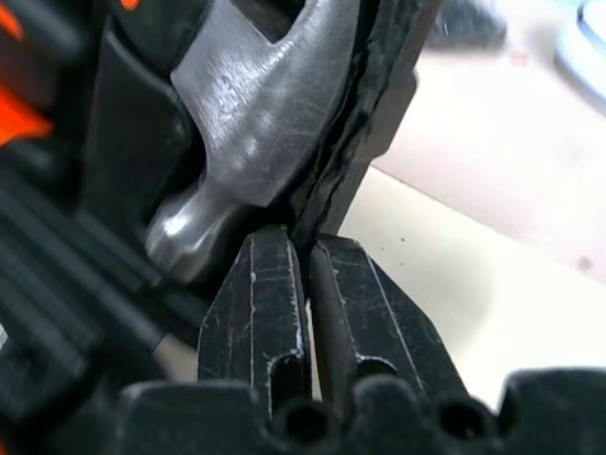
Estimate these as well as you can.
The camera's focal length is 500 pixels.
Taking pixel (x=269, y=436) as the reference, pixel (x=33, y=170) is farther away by 0.08 m.
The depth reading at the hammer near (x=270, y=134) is 0.10 m.
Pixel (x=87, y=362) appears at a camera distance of 0.11 m.
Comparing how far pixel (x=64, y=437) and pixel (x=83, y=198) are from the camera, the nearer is pixel (x=64, y=437).
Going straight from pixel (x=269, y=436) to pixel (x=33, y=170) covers 0.12 m.
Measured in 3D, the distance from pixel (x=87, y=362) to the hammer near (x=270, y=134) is 0.07 m.
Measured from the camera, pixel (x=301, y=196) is 0.11 m away.
